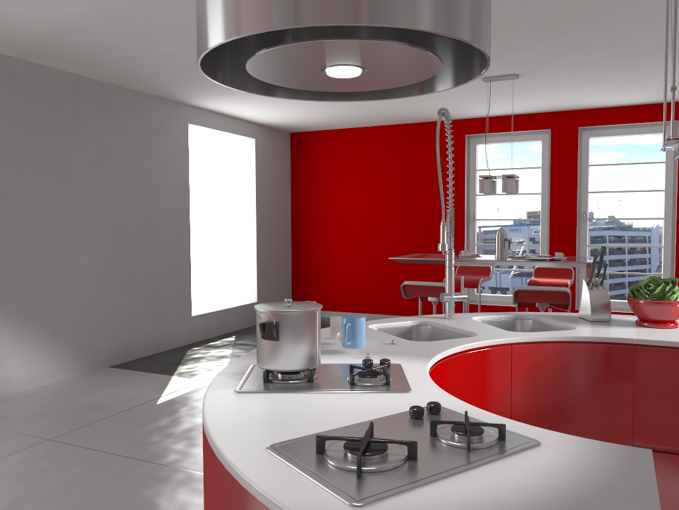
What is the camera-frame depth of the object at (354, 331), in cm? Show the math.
Opposite edges: (353, 314), (353, 348)
Real size across the line of sight ≈ 11.3 cm
Size in the image = 348 - 314 = 34 px
Focal length ≈ 590 px
Depth = focal length × real size / size in the image = 590 × 11.3 / 34 = 196.1 cm
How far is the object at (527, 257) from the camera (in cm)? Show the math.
Opposite edges: (511, 257), (542, 257)
Real size across the line of sight ≈ 26.8 cm
Size in the image = 542 - 511 = 31 px
Depth = focal length × real size / size in the image = 590 × 26.8 / 31 = 510.1 cm
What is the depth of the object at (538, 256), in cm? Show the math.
Opposite edges: (526, 256), (552, 255)
Real size across the line of sight ≈ 24.4 cm
Size in the image = √((552 - 526)² + (256 - 255)²) = 26 px
Depth = focal length × real size / size in the image = 590 × 24.4 / 26 = 553.7 cm
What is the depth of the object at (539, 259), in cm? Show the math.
Opposite edges: (525, 259), (553, 259)
Real size across the line of sight ≈ 23.1 cm
Size in the image = 553 - 525 = 28 px
Depth = focal length × real size / size in the image = 590 × 23.1 / 28 = 486.8 cm
